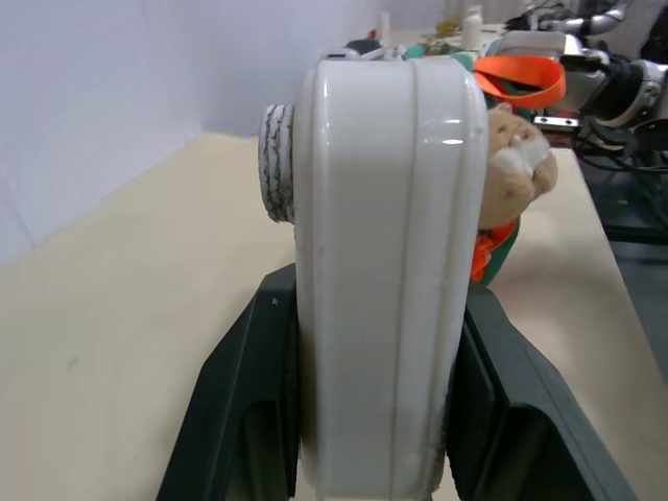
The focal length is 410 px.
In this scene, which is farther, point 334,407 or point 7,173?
point 7,173

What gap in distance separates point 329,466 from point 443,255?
4.2cm

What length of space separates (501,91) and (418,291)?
11.19 inches

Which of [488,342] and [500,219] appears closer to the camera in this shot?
[488,342]

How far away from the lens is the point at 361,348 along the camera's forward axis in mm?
64

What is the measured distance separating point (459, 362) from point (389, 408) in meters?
0.013

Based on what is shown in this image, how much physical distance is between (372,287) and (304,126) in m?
0.026

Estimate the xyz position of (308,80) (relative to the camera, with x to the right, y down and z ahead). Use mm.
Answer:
(-4, -27, 64)

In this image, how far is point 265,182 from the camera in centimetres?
6.8

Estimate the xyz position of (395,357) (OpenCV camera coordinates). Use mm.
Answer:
(9, 16, 64)

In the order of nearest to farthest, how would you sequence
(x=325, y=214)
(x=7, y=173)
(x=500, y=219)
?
(x=325, y=214), (x=500, y=219), (x=7, y=173)

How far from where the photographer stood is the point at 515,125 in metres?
0.249

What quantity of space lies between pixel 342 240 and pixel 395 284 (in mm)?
10

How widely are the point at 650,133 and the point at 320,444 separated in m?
0.409

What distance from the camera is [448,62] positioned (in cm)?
6.4

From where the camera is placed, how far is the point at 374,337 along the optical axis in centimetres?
6.3

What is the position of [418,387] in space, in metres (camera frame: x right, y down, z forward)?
(0.013, 0.021, 0.065)

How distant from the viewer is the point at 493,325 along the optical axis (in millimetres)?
66

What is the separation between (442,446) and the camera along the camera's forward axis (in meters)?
0.070

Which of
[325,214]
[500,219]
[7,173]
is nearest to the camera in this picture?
[325,214]

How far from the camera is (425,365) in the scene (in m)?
0.064

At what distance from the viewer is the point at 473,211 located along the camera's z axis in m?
0.060

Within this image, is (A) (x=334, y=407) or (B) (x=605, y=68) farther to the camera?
(B) (x=605, y=68)
